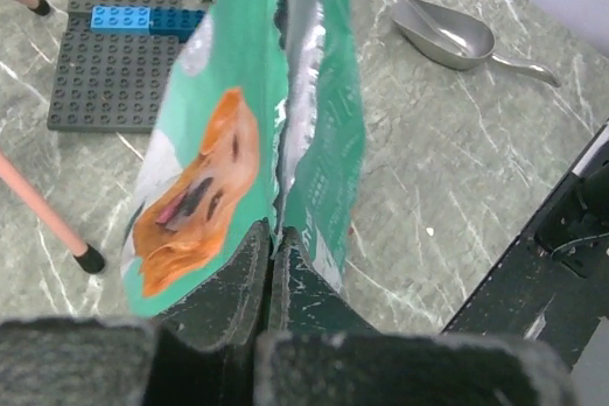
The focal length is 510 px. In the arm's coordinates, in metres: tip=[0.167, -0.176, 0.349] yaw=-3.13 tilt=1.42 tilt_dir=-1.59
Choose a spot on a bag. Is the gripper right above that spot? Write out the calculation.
Bag: at (285, 144)
Spot straight below the gripper: (227, 390)
Offset right in the picture ~ 0.000 m
Offset up in the picture ~ 0.024 m
Picture right, in the arm's axes = (cos(yaw), sin(yaw)) = (cos(-3.13), sin(-3.13)) = (-1.000, -0.012)
Picture up, in the arm's axes = (-sin(yaw), cos(yaw)) = (0.012, -1.000)
Move = offset right * picture right + offset up * picture up = 0.000 * (-1.000, -0.012) + 0.024 * (0.012, -1.000) = (0.000, -0.024) m
Target = tip + move = (0.167, -0.176) + (0.000, -0.024) = (0.167, -0.200) m
Distance to move = sqrt(0.000**2 + (-0.024)**2) = 0.024 m
Lined up (within 0.02 m)? 0.024 >= 0.02, so no
